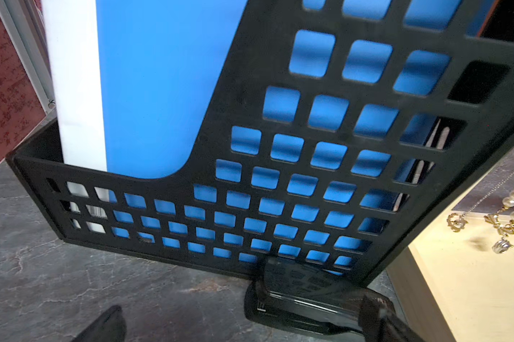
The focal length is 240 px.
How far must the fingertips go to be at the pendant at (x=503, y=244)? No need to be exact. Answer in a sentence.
The Euclidean distance from the gripper fingertips to the pendant at (x=503, y=244) is 12 inches.
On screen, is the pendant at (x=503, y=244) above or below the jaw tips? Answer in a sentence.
The pendant at (x=503, y=244) appears above the jaw tips in the photo.
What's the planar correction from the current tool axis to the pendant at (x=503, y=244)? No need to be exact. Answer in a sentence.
To center the pendant at (x=503, y=244) on the tool axis, the gripper moves 11 inches to the right and 3 inches down.
